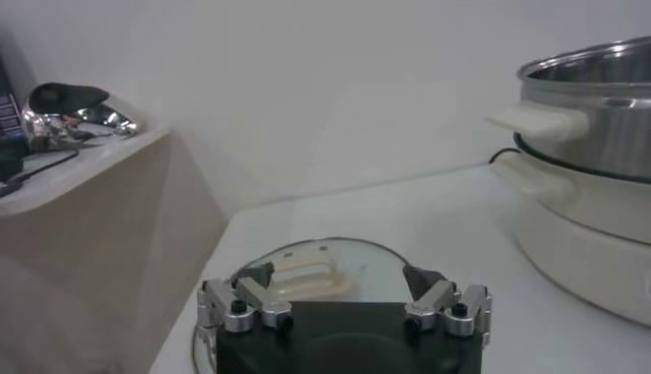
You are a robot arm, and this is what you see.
Depth to pixel (184, 284), please. A rough figure will do. Answer: 832 mm
Find the depth of pixel (124, 291). A rough figure will do. Answer: 843 mm
I'm checking: pixel (494, 274) further than 200 mm from the camera? Answer: yes
